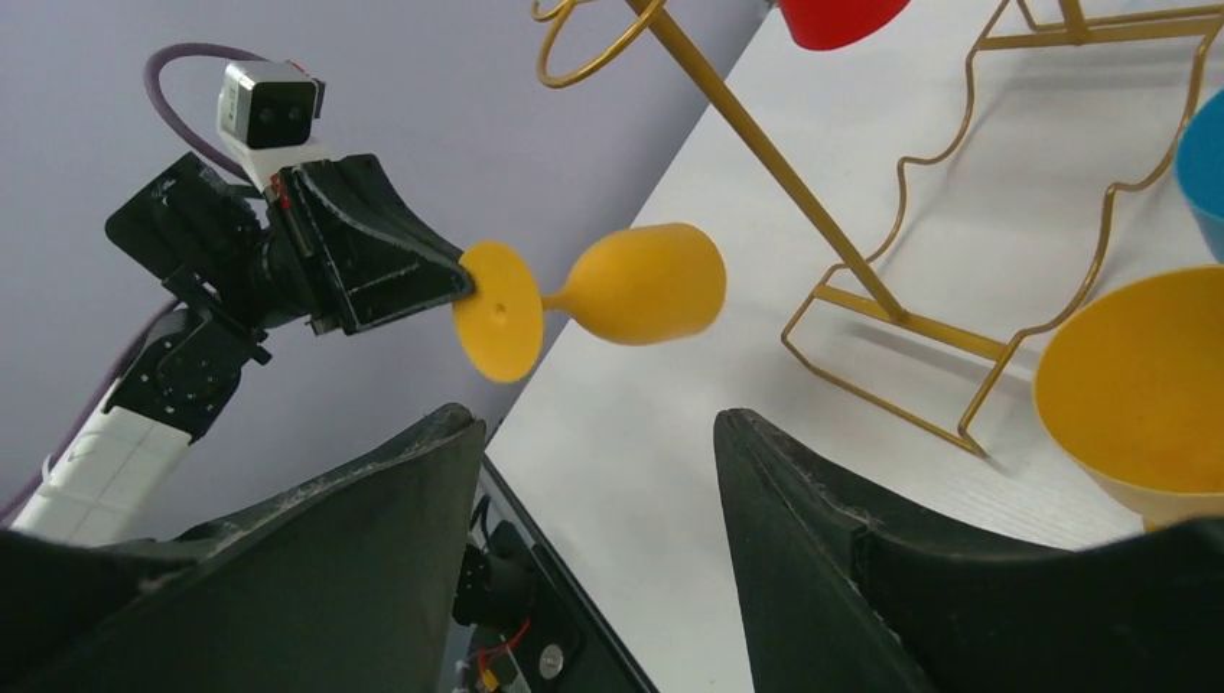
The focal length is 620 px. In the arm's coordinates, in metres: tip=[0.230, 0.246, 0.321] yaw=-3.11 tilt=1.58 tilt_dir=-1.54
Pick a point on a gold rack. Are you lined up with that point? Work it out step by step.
Gold rack: at (881, 302)
Spot straight below the gripper: (1024, 661)
Offset right in the picture ≈ 0.013 m (measured in the arm's xy plane; from this camera angle, the point appears left of the landing spot)
Offset up in the picture ≈ 0.202 m
Picture right, in the arm's axes = (cos(yaw), sin(yaw)) = (cos(-3.11), sin(-3.11)) = (-1.000, -0.032)
Picture up, in the arm's axes = (-sin(yaw), cos(yaw)) = (0.032, -1.000)
Move = offset right × picture right + offset up × picture up = 0.013 × (-1.000, -0.032) + 0.202 × (0.032, -1.000) = (-0.007, -0.202) m
New position = tip + move = (0.230, 0.246) + (-0.007, -0.202) = (0.223, 0.044) m
Length of the move = √((-0.007)² + (-0.202)²) = 0.202 m
Lined up (within 0.02 m)? 0.202 ≥ 0.02, so no
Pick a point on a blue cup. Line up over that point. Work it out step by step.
Blue cup: at (1208, 181)
Spot straight below the gripper: (1024, 661)
Offset right in the picture ≈ 0.155 m
Offset up in the picture ≈ 0.113 m
Picture right, in the arm's axes = (cos(yaw), sin(yaw)) = (cos(-3.11), sin(-3.11)) = (-1.000, -0.032)
Picture up, in the arm's axes = (-sin(yaw), cos(yaw)) = (0.032, -1.000)
Move = offset right × picture right + offset up × picture up = 0.155 × (-1.000, -0.032) + 0.113 × (0.032, -1.000) = (-0.151, -0.118) m
New position = tip + move = (0.230, 0.246) + (-0.151, -0.118) = (0.079, 0.128) m
Length of the move = √((-0.151)² + (-0.118)²) = 0.192 m
Already lined up (within 0.02 m)? 0.192 ≥ 0.02, so no
